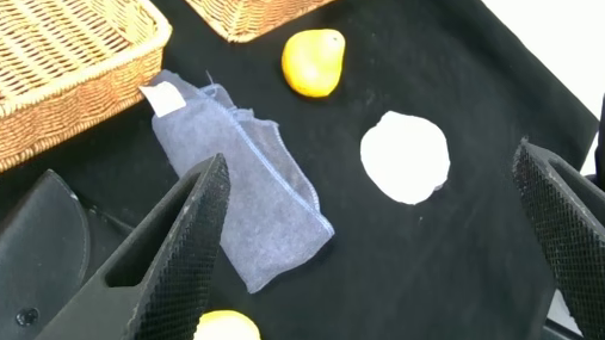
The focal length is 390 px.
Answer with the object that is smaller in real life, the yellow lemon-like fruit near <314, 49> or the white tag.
the white tag
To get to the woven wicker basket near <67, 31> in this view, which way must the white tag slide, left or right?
left
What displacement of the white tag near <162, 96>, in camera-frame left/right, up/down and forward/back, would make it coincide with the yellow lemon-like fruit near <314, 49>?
4.9 in to the right; 2.6 in up; 3.1 in forward
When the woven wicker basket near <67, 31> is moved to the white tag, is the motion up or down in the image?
down
